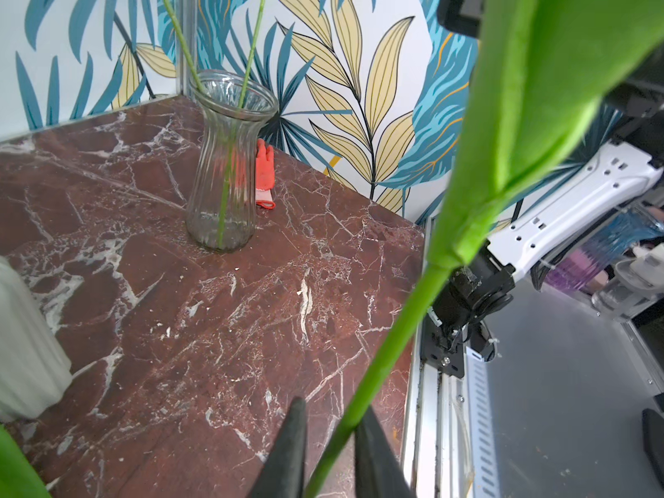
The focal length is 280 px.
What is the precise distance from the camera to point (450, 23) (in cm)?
12.0

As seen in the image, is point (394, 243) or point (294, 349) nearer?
point (294, 349)

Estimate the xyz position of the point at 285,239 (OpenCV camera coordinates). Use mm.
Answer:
(-85, -16, 506)

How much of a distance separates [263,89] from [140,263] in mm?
273

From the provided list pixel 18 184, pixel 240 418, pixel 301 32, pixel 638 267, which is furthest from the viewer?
pixel 638 267

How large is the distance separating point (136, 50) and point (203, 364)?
666 mm

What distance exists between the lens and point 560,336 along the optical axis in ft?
1.960

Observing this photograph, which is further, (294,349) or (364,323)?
(364,323)

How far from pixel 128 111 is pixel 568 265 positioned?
111.4 cm

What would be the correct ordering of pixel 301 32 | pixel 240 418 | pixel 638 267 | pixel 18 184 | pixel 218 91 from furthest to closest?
pixel 638 267
pixel 301 32
pixel 18 184
pixel 218 91
pixel 240 418

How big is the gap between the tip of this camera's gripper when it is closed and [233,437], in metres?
0.255

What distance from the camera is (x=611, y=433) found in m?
0.469

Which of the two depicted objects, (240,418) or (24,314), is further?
(240,418)

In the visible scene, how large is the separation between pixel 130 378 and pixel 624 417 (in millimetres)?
778

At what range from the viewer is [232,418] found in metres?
0.298

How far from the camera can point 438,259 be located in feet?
0.205

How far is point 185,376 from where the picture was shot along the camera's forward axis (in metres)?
0.308

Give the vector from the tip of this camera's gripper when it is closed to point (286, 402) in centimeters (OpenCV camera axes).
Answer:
(-5.3, 11.9, 23.3)

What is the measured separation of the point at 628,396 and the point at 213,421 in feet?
2.442

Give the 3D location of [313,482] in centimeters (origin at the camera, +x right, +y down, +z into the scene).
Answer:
(-0.6, 7.3, 9.4)

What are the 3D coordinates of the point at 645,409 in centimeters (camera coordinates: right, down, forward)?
(57.2, 27.4, 51.7)

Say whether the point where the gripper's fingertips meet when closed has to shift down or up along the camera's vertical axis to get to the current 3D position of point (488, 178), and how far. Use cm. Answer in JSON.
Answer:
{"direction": "up", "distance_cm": 6.2}

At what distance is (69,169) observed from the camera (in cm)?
43.5

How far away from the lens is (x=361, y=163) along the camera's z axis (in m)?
0.733

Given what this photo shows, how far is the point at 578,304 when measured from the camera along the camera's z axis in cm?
70.9

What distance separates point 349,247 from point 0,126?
2.019 feet

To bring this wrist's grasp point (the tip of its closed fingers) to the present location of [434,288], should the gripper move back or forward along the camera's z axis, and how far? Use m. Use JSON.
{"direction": "back", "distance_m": 0.029}
